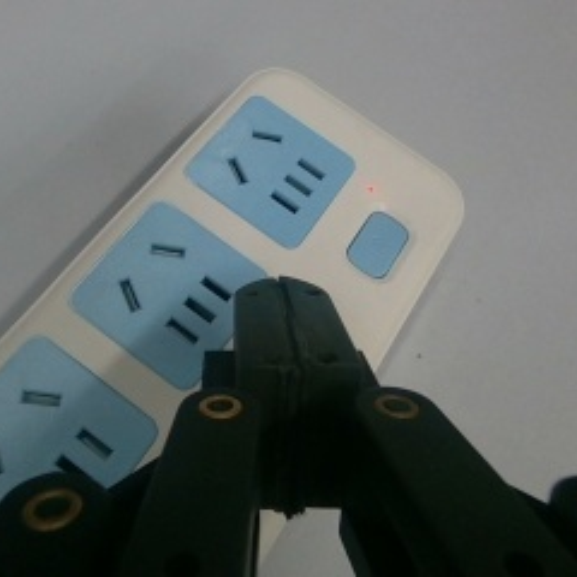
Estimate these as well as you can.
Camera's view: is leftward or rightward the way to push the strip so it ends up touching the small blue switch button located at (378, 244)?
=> Rightward
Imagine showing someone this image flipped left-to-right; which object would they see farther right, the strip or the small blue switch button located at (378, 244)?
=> The strip
